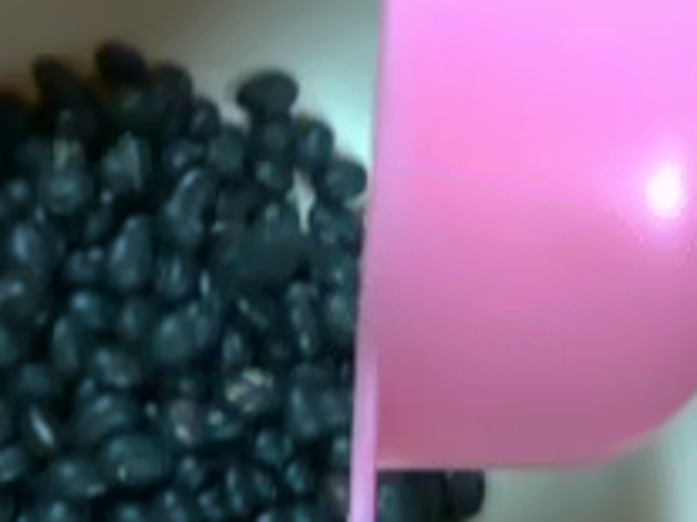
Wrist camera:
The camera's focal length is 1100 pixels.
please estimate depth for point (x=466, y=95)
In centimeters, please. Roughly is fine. 9 centimeters
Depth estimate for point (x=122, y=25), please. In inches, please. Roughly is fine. 8 inches
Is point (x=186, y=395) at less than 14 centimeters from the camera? no
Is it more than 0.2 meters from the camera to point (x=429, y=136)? no
